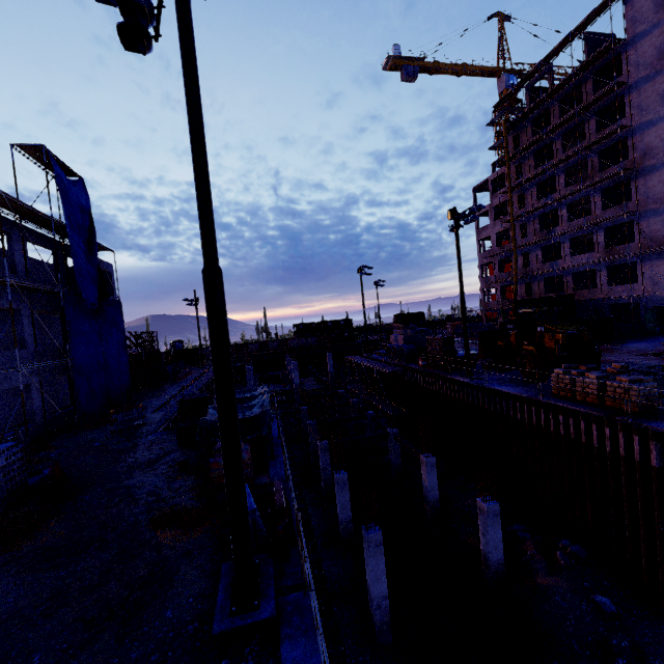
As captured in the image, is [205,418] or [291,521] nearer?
[291,521]

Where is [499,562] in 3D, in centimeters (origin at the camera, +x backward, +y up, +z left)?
(-1335, -928, -674)

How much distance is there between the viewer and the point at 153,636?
521 centimetres

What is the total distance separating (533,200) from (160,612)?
172 feet

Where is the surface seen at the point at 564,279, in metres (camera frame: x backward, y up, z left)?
(-40.03, 6.32, -28.08)

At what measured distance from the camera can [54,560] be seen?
7.59 m

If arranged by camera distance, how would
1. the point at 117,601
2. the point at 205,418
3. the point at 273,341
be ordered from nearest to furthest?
1. the point at 117,601
2. the point at 205,418
3. the point at 273,341

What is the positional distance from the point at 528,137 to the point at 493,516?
1889 inches

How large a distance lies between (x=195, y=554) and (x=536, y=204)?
2002 inches

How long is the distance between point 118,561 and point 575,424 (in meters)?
16.4

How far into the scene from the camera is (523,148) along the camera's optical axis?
1673 inches

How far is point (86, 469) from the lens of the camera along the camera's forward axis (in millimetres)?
12703

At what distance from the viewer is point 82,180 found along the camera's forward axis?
22125 millimetres

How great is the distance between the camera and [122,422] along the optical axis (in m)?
16.4

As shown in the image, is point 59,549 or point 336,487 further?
point 336,487

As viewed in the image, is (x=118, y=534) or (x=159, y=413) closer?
(x=118, y=534)

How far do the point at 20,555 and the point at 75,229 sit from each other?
730 inches

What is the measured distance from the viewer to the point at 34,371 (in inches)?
718

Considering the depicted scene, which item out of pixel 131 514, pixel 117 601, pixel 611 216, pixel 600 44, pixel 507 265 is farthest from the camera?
pixel 507 265

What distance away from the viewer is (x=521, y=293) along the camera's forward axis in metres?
46.8

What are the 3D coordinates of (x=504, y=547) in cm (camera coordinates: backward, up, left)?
(-1500, -973, -780)

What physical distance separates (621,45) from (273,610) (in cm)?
4999

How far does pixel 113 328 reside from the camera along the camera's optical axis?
24484 mm
